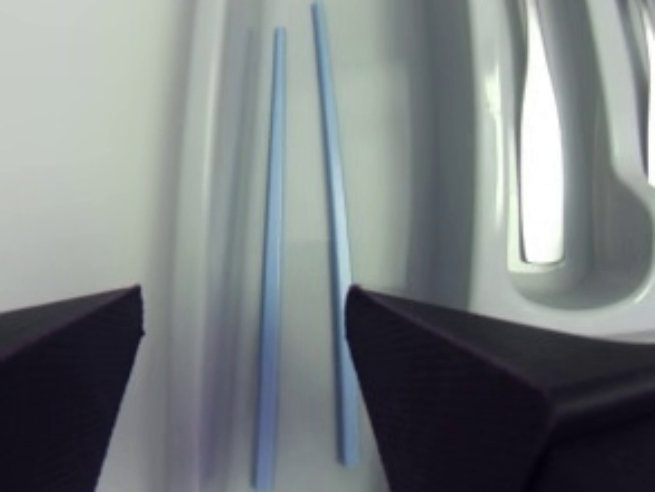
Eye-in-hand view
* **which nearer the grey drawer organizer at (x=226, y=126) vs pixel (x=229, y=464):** the grey drawer organizer at (x=226, y=126)
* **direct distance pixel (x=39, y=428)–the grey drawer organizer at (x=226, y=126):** 0.11 metres
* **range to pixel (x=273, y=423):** 0.18 metres
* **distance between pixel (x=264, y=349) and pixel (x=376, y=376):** 0.08 metres
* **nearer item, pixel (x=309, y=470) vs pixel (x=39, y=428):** pixel (x=39, y=428)
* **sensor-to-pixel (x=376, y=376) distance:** 0.11 metres
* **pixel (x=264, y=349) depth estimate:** 0.18 metres
